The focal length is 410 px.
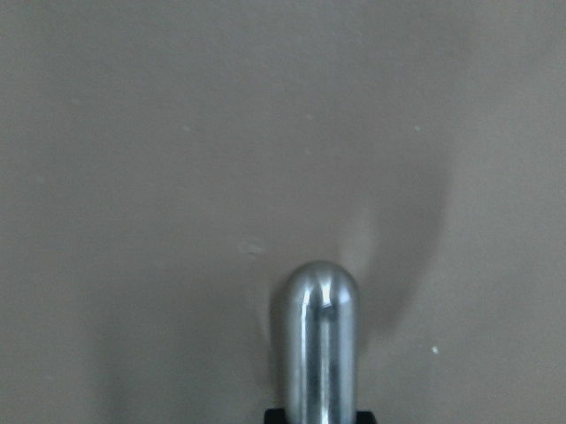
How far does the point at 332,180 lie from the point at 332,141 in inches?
0.52

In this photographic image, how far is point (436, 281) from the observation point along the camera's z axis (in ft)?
0.495

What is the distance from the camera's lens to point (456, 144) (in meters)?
0.137

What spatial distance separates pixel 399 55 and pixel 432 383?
12.6 cm

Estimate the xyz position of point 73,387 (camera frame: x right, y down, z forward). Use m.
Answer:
(-0.080, 0.068, 0.156)

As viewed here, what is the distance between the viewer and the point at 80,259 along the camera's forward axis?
5.58 inches

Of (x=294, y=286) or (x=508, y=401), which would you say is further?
(x=508, y=401)

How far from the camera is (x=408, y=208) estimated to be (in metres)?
0.143

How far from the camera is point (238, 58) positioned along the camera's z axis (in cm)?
12.6

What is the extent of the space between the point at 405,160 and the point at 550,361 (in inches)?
4.16

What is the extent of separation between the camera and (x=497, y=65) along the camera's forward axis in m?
0.130

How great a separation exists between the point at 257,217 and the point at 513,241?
0.093 m

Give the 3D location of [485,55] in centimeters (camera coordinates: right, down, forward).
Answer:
(6.4, -4.9, 12.9)

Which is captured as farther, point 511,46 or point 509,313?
point 509,313

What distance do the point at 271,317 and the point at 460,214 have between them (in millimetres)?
77

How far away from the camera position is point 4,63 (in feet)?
0.404

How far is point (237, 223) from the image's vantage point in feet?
0.463

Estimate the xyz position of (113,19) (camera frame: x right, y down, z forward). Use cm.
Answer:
(-5.1, -5.7, 12.1)

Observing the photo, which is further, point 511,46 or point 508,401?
point 508,401

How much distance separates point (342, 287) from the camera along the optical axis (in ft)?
0.460

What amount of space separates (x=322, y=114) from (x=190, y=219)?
5.6 centimetres
